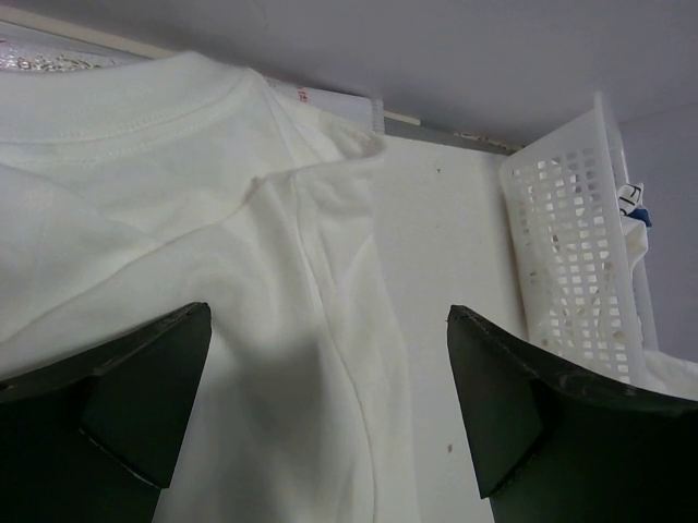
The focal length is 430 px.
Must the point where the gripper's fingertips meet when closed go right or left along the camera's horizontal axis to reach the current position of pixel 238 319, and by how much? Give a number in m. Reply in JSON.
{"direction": "left", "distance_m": 0.034}

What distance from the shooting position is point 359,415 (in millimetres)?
215

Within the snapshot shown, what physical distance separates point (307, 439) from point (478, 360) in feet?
0.330

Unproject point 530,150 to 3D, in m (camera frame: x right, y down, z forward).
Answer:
(0.192, -0.116, 0.430)

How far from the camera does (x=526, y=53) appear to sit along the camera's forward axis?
25.7 cm

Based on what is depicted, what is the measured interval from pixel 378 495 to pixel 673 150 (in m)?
0.584

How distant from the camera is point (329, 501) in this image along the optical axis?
19.1cm

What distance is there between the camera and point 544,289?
43.5 cm

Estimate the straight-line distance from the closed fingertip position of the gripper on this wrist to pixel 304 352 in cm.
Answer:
4.9

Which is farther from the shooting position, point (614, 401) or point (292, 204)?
point (292, 204)

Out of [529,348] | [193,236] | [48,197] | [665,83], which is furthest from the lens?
[665,83]

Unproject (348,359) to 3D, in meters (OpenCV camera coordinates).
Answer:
(0.004, 0.047, 0.214)

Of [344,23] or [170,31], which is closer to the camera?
[170,31]

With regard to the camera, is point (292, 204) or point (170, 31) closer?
point (170, 31)

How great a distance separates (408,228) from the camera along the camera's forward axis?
281 millimetres

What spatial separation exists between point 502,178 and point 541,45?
21.1cm

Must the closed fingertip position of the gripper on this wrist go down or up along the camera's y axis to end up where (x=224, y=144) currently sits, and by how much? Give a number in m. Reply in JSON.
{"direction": "up", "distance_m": 0.066}

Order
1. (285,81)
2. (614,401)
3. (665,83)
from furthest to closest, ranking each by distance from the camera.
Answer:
(665,83), (285,81), (614,401)

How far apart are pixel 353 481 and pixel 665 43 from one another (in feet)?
1.151

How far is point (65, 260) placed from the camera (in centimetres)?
12.2

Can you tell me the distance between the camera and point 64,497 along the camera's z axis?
0.252 ft

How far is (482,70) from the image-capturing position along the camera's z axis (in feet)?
0.884

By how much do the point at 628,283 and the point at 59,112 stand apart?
425mm

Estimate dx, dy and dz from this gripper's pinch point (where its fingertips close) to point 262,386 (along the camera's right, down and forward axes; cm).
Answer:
(-2.6, 3.1, 2.1)

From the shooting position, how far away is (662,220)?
0.560 metres

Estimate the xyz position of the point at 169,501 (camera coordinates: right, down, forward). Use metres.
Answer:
(-0.055, 0.075, 0.135)
